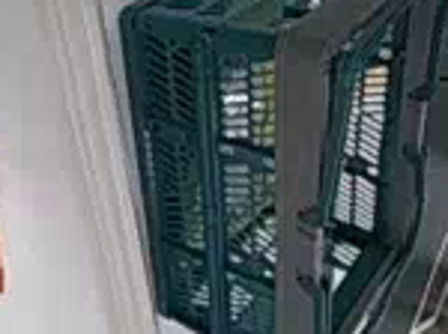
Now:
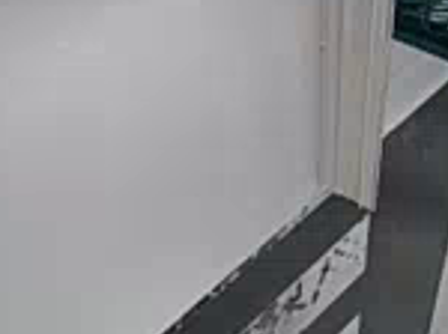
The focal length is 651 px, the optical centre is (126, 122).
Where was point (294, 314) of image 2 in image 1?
out of view
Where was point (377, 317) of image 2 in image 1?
out of view
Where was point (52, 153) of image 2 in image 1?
out of view
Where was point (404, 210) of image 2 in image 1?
out of view
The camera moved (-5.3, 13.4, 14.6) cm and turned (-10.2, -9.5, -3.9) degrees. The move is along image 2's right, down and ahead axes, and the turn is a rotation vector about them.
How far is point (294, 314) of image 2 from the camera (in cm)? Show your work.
In image 1: out of view, so can't triangulate
Depth: about 257.5 cm
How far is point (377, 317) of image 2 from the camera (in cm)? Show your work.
In image 1: out of view, so can't triangulate
Depth: about 332.2 cm
